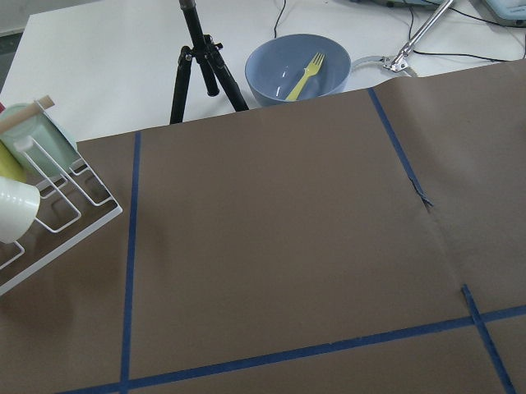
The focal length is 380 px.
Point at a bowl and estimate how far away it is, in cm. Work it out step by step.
Location: (274, 66)
Endpoints: (246, 75), (350, 58)
Apparent size = √((350 - 246)² + (75 - 58)²) = 105 px
True size ≈ 19.5 cm
Distance = focal length × true size / apparent size = 380 × 19.5 / 105 = 70.6 cm
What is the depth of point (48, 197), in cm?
58.0
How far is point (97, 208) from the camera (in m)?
0.557
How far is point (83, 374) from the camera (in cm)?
43.5
